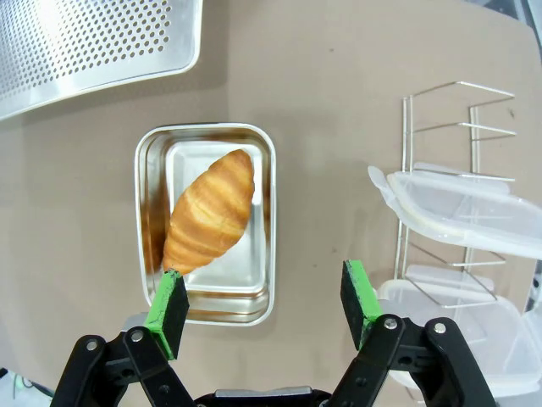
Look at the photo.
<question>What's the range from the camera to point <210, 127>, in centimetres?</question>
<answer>29.2 centimetres.</answer>
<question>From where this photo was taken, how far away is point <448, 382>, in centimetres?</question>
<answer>6.9 centimetres.</answer>
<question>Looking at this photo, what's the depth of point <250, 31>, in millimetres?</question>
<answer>302 millimetres.</answer>
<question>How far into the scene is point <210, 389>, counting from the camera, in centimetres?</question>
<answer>34.9 centimetres.</answer>
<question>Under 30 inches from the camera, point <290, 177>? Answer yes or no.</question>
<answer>Yes.</answer>
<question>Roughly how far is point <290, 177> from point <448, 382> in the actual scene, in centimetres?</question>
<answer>26.1 centimetres.</answer>
